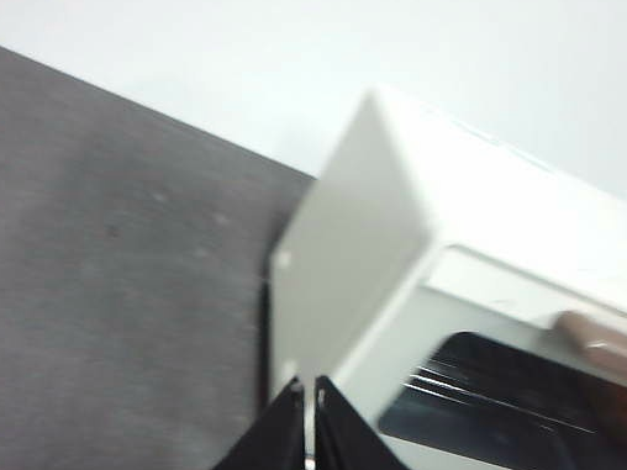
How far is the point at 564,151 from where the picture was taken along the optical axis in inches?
29.67

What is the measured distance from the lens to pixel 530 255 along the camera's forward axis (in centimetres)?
26.8

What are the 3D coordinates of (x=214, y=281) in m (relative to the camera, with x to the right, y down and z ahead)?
(-0.084, 0.040, 0.469)

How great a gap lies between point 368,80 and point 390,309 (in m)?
0.464

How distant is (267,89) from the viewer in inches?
26.80

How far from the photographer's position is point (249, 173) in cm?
67.3

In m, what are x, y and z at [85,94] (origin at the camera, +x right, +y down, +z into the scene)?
(-0.255, -0.157, 0.637)

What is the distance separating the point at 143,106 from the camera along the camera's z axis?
68.0 centimetres

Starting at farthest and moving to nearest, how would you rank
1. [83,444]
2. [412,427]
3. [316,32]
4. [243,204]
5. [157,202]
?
[316,32] > [243,204] > [157,202] > [412,427] > [83,444]

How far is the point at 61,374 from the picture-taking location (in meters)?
0.328

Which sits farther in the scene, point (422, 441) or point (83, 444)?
point (422, 441)

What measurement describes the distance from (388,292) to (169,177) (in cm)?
36.8

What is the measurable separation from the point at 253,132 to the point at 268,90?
5.7 cm

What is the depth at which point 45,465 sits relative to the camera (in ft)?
0.923

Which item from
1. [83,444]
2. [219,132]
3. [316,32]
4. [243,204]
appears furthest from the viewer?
[219,132]

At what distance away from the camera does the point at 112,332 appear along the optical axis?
0.373 meters

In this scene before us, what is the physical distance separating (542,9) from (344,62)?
23.0cm

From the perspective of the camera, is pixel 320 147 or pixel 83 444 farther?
pixel 320 147

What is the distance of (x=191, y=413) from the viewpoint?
348mm

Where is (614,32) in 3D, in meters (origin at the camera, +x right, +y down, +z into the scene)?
(0.352, -0.237, 0.672)

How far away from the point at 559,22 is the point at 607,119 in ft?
0.495

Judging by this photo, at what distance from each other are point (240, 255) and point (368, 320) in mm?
258

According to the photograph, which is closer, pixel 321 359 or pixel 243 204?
pixel 321 359
